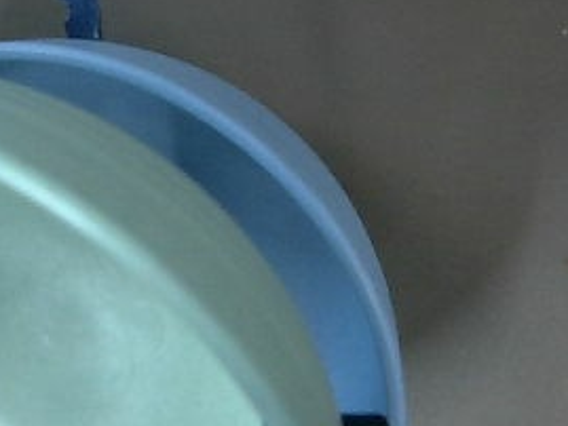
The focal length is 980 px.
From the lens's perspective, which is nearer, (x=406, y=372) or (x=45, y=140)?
(x=45, y=140)

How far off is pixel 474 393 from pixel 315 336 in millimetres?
59

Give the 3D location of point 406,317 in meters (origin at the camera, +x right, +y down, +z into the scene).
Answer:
(0.029, 0.024, 0.236)

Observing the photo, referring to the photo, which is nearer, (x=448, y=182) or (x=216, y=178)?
(x=216, y=178)

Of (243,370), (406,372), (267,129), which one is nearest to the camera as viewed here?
(243,370)

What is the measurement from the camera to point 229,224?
14.3cm

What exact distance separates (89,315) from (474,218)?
8.8 centimetres

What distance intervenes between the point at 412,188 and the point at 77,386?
85 millimetres

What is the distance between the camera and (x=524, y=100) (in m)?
0.207

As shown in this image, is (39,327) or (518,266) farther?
(518,266)

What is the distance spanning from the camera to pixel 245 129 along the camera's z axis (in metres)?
0.174

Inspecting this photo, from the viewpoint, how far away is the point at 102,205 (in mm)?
126

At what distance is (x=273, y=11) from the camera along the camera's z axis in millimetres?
214

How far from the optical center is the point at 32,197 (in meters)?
0.123

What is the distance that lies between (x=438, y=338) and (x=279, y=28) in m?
0.082

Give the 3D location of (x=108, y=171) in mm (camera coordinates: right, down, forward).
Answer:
(-24, -6, 133)

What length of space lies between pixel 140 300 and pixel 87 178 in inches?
2.13

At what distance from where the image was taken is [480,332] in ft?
0.762

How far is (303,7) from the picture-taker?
211mm

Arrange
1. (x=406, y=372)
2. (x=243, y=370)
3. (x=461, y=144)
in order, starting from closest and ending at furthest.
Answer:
1. (x=243, y=370)
2. (x=461, y=144)
3. (x=406, y=372)

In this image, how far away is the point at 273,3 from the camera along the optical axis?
0.698ft

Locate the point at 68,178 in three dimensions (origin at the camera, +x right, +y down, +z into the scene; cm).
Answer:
(-2.8, -0.5, 12.7)
